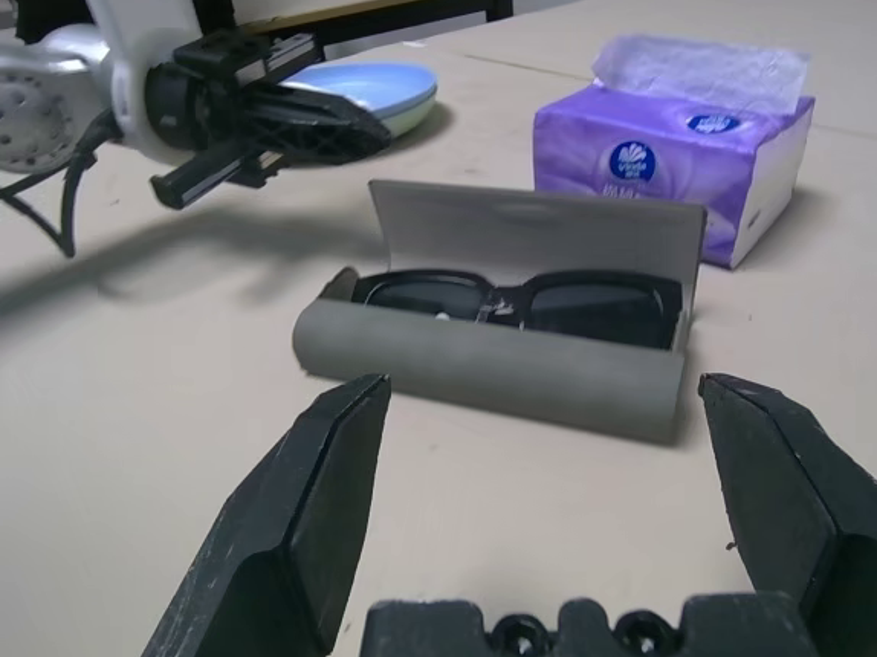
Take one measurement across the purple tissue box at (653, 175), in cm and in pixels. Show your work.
Real size ≈ 13.8 cm
Endpoints: (535, 170), (793, 183)
Size in the image = √((793 − 535)² + (183 − 170)²) = 258 px
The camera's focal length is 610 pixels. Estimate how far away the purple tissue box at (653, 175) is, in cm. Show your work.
Distance = focal length × real size / size in the image = 610 × 13.8 / 258 = 32.6 cm
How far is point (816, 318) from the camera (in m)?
0.265
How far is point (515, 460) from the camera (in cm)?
21.1
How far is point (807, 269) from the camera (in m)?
0.297
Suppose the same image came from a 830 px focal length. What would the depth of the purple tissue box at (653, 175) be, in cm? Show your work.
Distance = focal length × real size / size in the image = 830 × 13.8 / 258 = 44.4 cm
